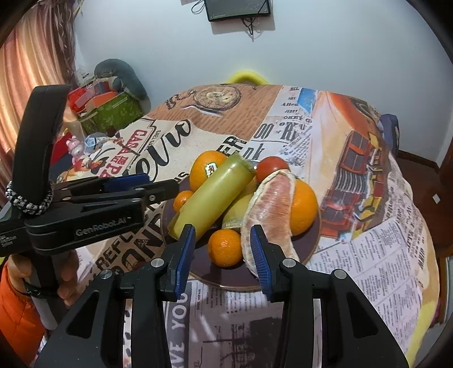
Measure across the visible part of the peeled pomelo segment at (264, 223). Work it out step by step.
Actual size ≈ 4.2 cm
Edge pixels: (241, 224), (290, 222)
Apparent size = sqrt((290 - 241)^2 + (224 - 222)^2) = 49 px
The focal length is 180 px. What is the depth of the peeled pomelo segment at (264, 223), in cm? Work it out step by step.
Depth = focal length * actual size / apparent size = 180 * 4.2 / 49 = 15.4 cm
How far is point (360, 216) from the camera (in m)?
0.17
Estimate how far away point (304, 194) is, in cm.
16.1
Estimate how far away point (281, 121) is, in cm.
34.0
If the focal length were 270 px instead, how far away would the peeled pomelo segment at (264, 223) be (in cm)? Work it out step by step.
Depth = focal length * actual size / apparent size = 270 * 4.2 / 49 = 23.1 cm
